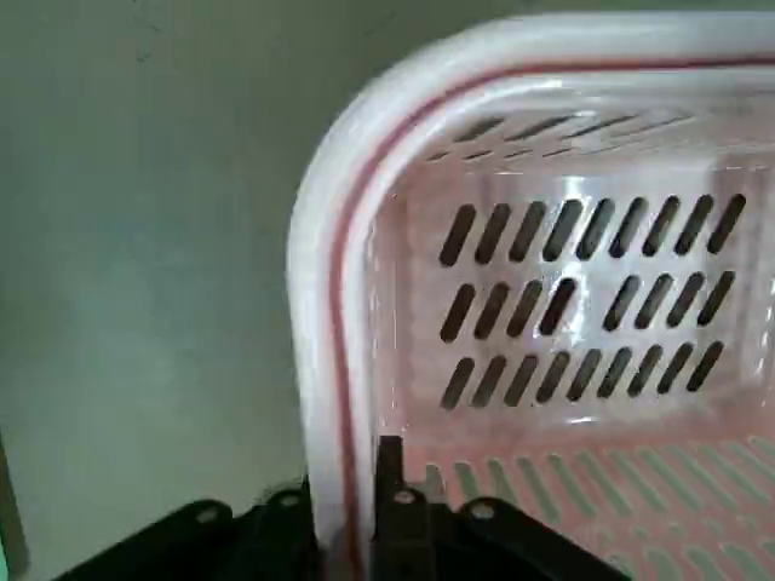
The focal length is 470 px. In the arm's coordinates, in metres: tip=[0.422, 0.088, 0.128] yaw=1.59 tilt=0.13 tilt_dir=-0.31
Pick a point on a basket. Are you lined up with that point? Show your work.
Basket: at (530, 263)
Where the gripper would land: (381, 348)
Error right in the image: about 0.081 m
Error up in the image: about 0.045 m
Image right, in the arm's axes = (cos(yaw), sin(yaw)) = (cos(1.59), sin(1.59)) = (-0.019, 1.000)
Image up, in the arm's axes = (-sin(yaw), cos(yaw)) = (-1.000, -0.019)
Move = error right * image right + error up * image up = 0.081 * (-0.019, 1.000) + 0.045 * (-1.000, -0.019) = (-0.047, 0.080) m
Target = tip + move = (0.422, 0.088) + (-0.047, 0.080) = (0.375, 0.168) m
Distance to move = sqrt((-0.047)^2 + 0.080^2) = 0.093 m
Lined up (within 0.02 m)? 0.093 >= 0.02, so no
